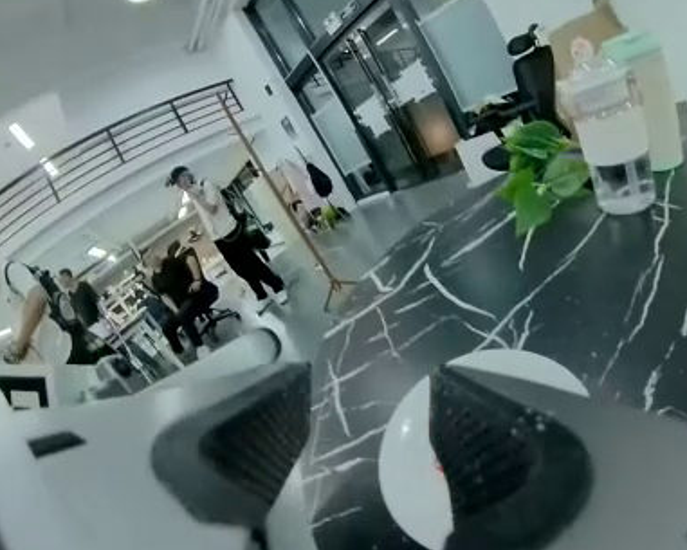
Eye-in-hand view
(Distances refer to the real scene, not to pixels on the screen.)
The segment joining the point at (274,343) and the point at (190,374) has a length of 0.05 m.
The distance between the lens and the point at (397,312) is 0.37 m.
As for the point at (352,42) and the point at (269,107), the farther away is the point at (269,107).
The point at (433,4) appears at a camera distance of 2.09 m.
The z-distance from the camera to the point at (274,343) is 0.17 m.
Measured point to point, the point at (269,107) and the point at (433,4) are 3.14 m apart.
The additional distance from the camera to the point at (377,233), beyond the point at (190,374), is 2.90 m.
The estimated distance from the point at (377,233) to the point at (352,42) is 2.81 m.
